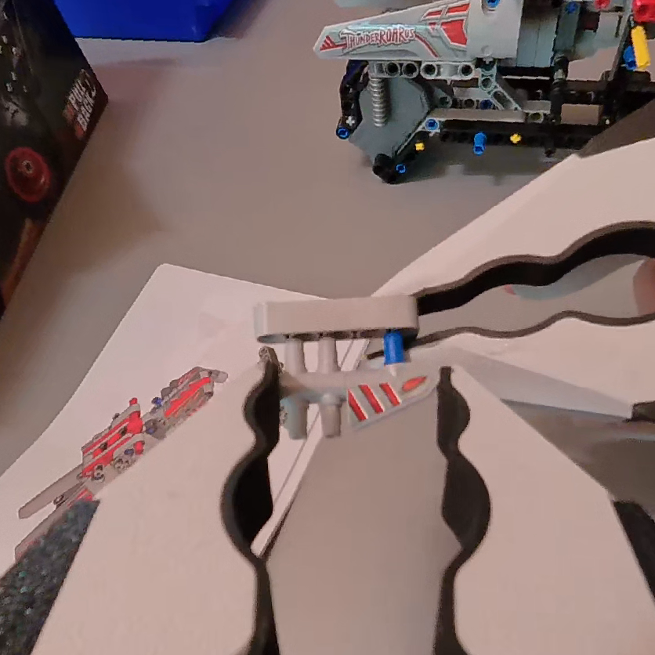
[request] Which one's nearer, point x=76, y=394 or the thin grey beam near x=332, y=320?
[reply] the thin grey beam near x=332, y=320
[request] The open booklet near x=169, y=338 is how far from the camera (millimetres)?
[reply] 316 mm
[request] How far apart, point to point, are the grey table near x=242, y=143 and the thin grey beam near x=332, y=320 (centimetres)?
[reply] 27.0 cm
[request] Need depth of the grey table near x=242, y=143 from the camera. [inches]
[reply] 15.6 in
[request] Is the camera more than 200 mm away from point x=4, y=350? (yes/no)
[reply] yes
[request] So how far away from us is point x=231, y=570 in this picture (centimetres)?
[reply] 7.9 cm
